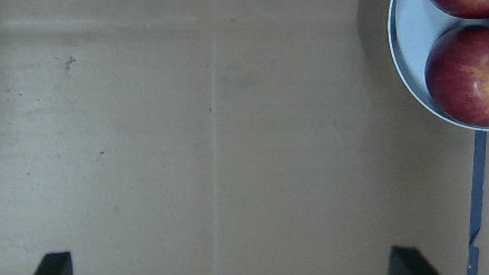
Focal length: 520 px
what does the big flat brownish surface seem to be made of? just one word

cardboard

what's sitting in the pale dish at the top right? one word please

fruit

How much do the fingers need to go left or right to get in line with the plate at <403, 43> in cm?

right 16.6 centimetres

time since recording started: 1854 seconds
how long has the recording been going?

1854 seconds

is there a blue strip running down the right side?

yes, there's a blue strip below the dish on the right.

How much reach is still needed along the approach axis to get level with the plate at <403, 43> in cm?

28.1 centimetres

